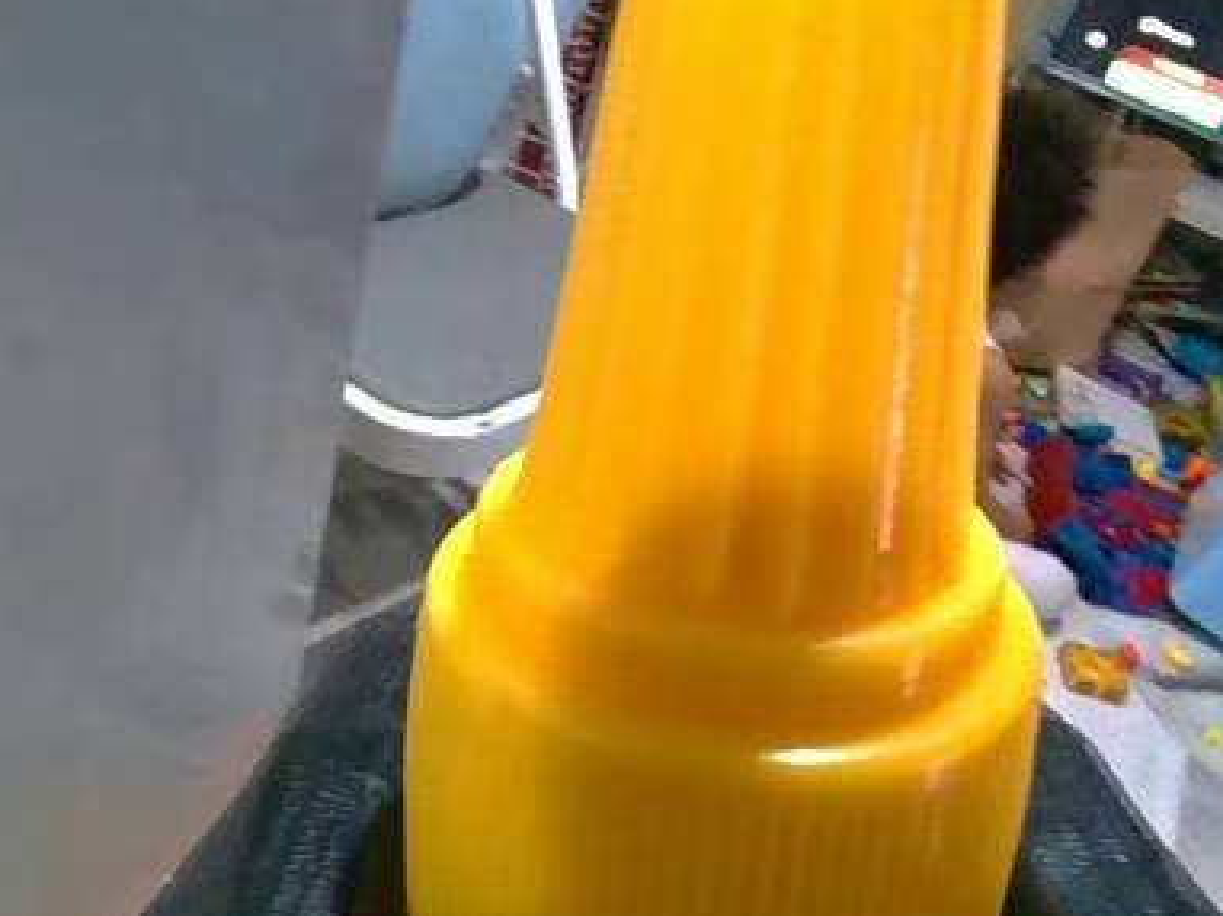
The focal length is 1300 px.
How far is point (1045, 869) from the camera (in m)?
0.066
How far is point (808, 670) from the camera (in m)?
0.056
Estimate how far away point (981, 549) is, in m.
0.062
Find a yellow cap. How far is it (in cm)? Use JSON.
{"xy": [731, 667], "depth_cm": 5.6}
